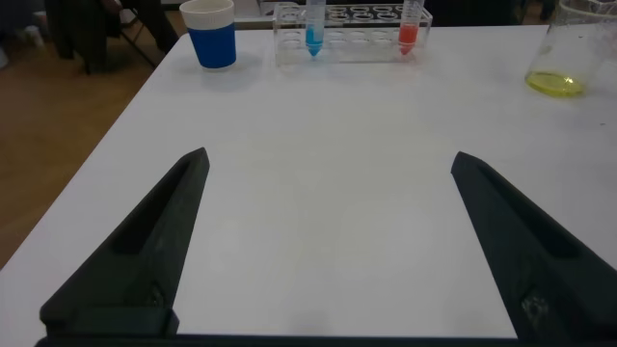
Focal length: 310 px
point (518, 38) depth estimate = 58 cm
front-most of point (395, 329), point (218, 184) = point (395, 329)
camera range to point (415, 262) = 25 cm
